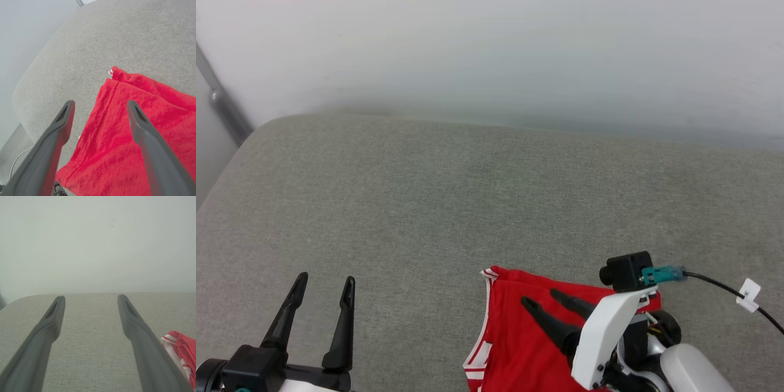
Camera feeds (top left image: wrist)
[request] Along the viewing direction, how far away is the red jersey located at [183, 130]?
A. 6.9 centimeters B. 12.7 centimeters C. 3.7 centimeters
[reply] B
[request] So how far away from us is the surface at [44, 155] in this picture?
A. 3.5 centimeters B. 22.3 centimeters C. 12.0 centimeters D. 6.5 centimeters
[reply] D
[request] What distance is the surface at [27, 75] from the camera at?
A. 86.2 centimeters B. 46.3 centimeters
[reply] B
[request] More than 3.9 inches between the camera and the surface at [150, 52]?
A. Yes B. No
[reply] A
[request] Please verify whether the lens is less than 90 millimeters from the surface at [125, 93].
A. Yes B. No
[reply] B
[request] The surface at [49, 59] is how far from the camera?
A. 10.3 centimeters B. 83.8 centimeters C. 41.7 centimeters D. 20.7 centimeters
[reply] C
